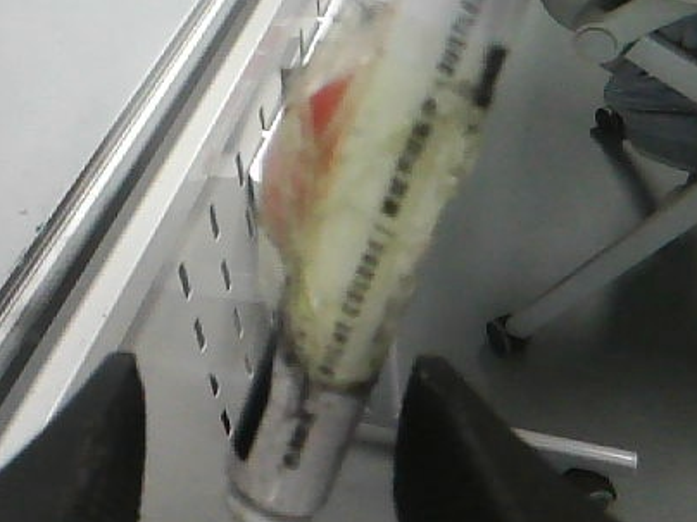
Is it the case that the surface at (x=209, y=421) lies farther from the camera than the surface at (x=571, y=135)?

no

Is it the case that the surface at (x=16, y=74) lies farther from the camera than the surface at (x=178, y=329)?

no

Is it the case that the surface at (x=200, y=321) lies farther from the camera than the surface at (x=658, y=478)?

no

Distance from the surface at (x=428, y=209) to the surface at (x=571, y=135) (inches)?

59.2

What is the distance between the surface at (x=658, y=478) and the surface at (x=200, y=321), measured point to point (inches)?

34.1

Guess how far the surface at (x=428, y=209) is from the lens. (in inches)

3.9

